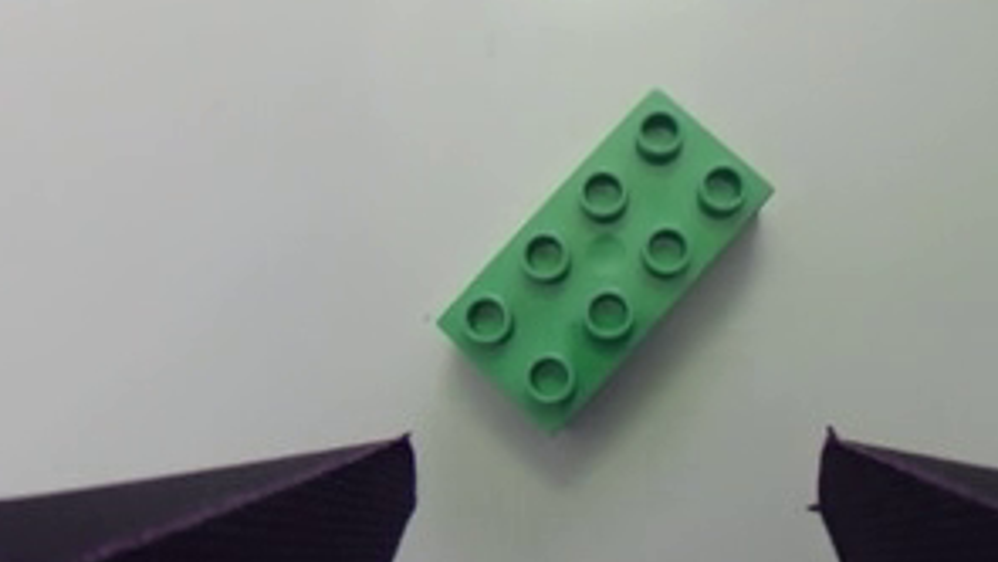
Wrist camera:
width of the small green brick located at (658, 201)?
3.1 centimetres
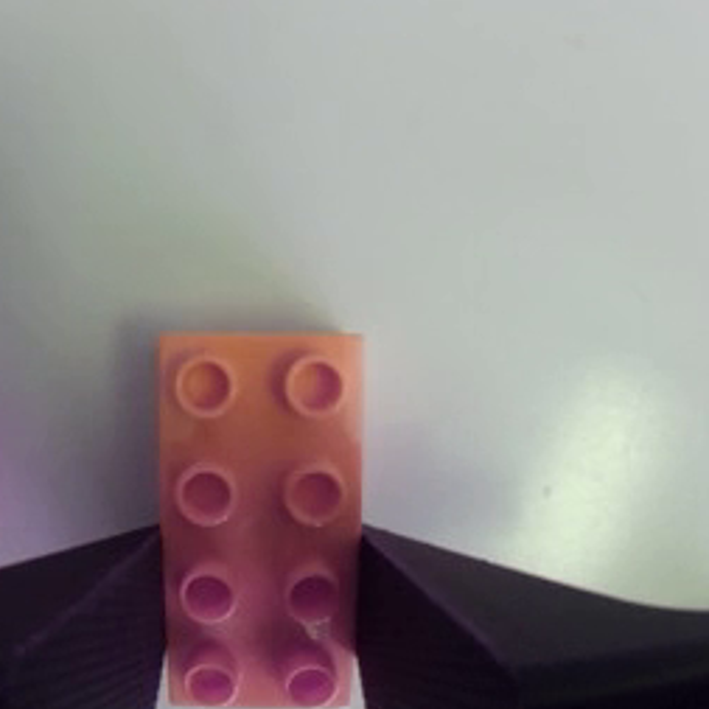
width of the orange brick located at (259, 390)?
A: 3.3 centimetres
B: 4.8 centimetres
A: 3.3 centimetres
